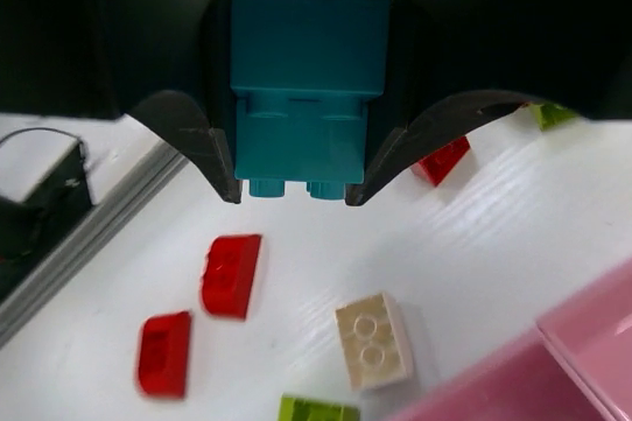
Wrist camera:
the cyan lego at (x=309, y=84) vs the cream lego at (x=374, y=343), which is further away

I'd go with the cream lego.

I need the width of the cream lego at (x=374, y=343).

roughly 1.3 inches

